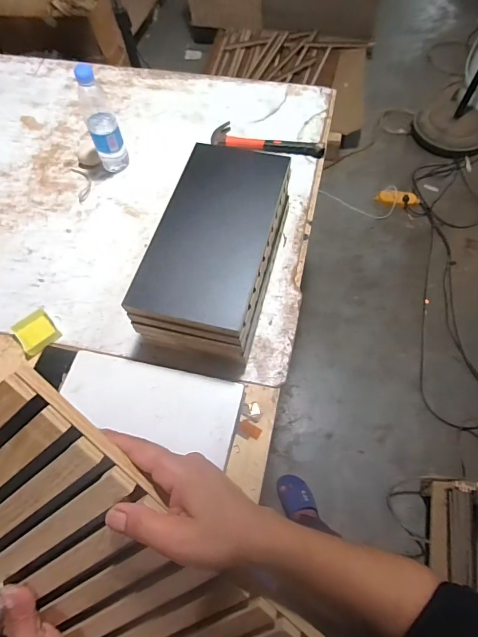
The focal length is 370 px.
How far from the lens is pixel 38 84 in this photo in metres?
1.03

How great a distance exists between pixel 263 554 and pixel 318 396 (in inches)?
49.01

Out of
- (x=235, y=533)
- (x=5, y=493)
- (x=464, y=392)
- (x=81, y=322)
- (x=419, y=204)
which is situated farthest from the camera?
(x=419, y=204)

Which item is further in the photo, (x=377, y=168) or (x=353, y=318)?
(x=377, y=168)

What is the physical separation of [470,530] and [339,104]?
6.671 ft

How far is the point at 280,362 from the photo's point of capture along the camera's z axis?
63.5cm

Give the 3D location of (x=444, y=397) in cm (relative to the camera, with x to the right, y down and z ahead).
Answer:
(78.3, 30.3, 136.3)

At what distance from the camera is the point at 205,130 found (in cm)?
89.2

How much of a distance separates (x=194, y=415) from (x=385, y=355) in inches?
43.09

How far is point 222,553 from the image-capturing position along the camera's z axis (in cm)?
25.0

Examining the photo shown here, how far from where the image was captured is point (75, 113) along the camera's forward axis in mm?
947

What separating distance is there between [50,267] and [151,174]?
30.4 centimetres

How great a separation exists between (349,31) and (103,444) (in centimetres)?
249.5

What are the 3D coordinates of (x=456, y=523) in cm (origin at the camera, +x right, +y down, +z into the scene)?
(61.7, 58.3, 100.1)

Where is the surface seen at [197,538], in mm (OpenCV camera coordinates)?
(-28, 150, 245)

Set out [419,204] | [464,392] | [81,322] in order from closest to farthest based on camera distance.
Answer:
[81,322], [464,392], [419,204]

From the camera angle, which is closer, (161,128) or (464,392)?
(161,128)

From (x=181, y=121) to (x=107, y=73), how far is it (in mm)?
306

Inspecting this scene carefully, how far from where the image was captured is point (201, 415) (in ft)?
1.95

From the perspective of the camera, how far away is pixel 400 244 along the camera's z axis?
1.61 meters

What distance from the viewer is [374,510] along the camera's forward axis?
47.14 inches

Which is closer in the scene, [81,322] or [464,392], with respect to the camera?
[81,322]

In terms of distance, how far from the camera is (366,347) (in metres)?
1.48
